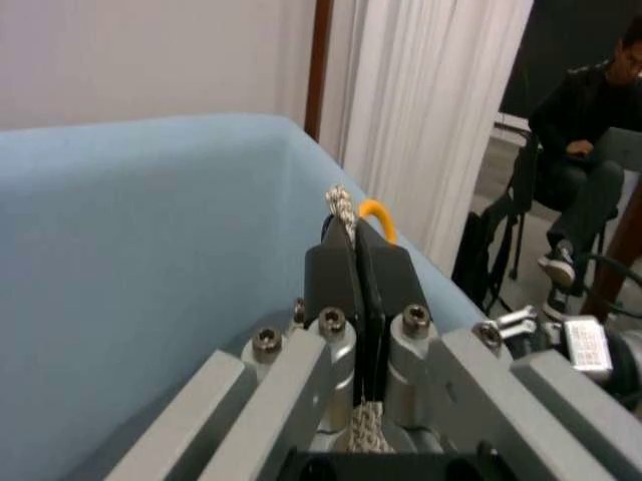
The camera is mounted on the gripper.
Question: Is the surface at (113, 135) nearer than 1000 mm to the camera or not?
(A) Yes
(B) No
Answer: (A)

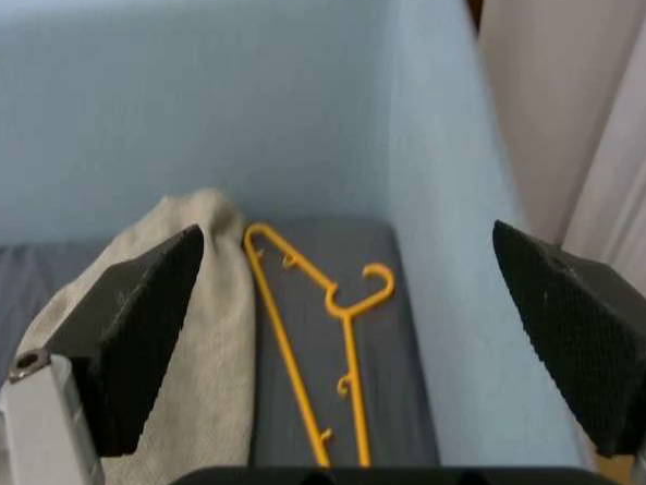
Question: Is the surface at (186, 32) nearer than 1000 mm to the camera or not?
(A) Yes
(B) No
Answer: (A)

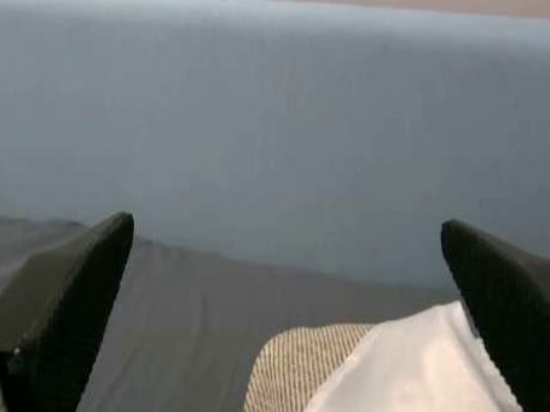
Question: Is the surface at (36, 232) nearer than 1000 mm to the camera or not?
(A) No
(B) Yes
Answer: (B)

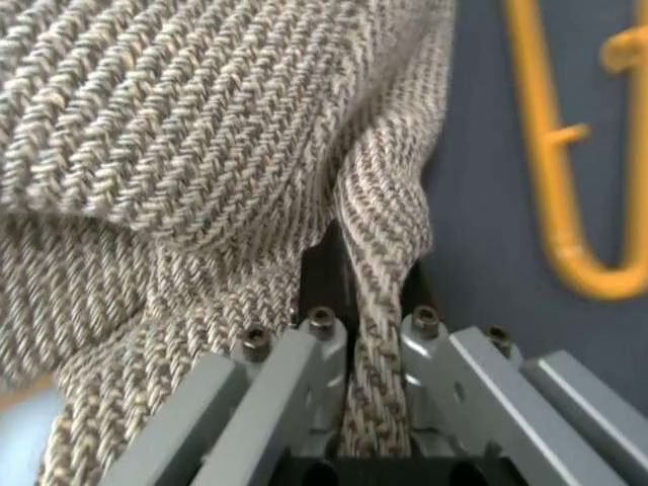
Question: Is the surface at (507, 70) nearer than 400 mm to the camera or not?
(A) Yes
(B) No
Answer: (A)

